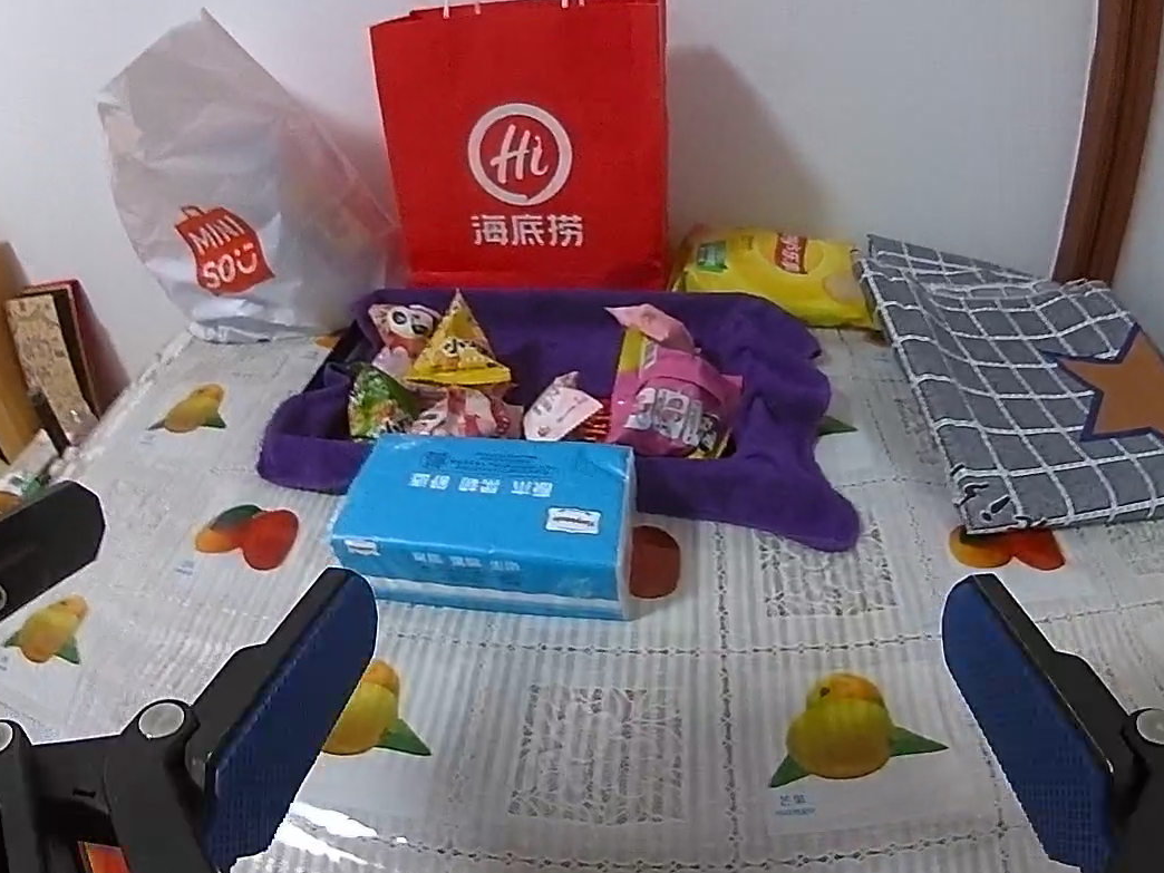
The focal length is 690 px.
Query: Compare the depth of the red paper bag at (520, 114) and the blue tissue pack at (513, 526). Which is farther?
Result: red paper bag
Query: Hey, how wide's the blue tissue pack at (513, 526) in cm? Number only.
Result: 9.2
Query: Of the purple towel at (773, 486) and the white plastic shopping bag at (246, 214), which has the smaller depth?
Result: purple towel
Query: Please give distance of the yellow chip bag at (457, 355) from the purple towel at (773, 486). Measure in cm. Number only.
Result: 22.7
